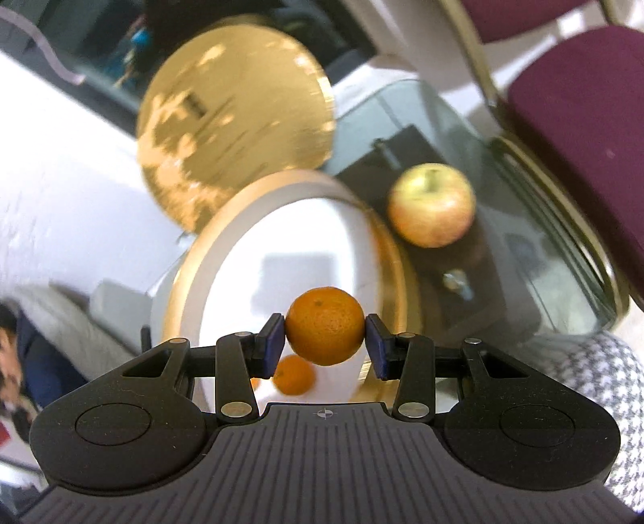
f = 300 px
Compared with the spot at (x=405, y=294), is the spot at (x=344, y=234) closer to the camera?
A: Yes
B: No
B
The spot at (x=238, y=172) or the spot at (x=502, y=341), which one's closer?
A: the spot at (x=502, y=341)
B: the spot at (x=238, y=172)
A
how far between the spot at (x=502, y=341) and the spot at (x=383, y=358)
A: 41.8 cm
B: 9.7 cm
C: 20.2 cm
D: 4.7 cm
C
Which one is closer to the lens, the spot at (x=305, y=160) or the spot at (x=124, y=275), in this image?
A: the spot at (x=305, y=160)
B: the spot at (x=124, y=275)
A
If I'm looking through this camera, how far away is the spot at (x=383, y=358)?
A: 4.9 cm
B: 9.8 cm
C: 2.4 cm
B
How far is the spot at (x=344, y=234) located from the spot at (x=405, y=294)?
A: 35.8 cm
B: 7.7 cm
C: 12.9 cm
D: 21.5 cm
C
